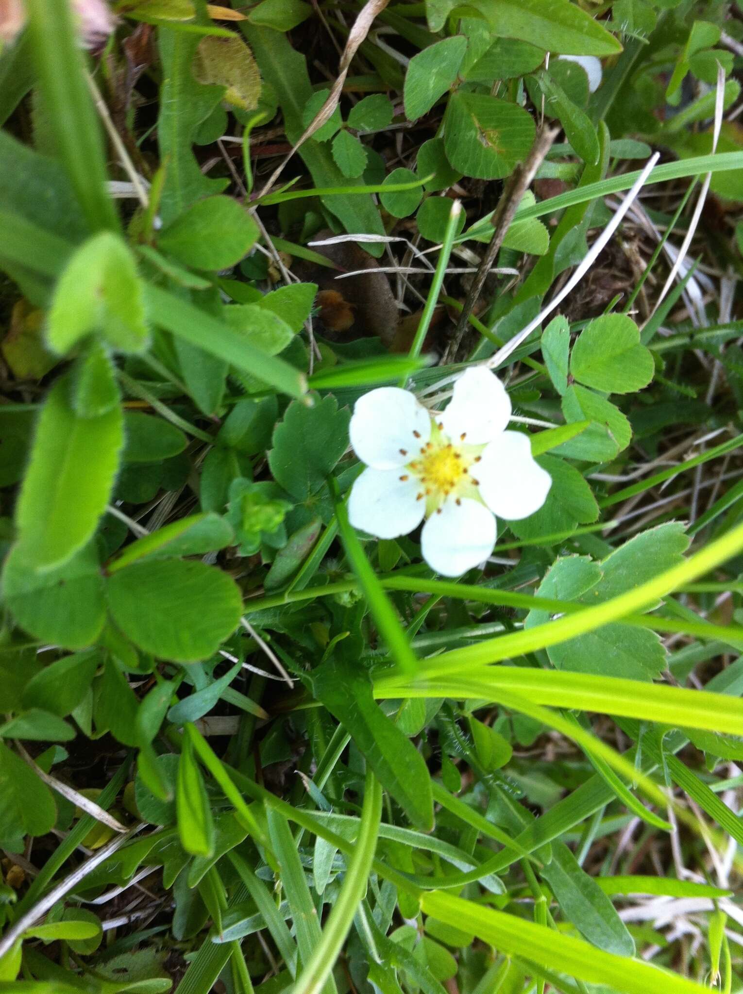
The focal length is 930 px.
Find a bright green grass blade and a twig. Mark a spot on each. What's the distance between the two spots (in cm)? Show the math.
Bright green grass blade: pixel (374, 592), depth ≈ 8.2 cm
Twig: pixel (503, 223), depth ≈ 9.7 cm
Offset in the image plane ≈ 4.0 cm
Depth offset = 9.7 - 8.2 = 1.5 cm
Distance = √(offset in the image plane² + depth offset²) = √(4.0² + 1.5²) = 4.3 cm
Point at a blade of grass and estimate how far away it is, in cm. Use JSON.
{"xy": [221, 341], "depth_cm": 7.5}
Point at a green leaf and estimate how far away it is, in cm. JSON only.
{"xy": [312, 152], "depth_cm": 10.7}
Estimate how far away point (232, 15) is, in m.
0.099
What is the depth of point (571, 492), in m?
0.102
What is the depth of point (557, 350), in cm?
10.2
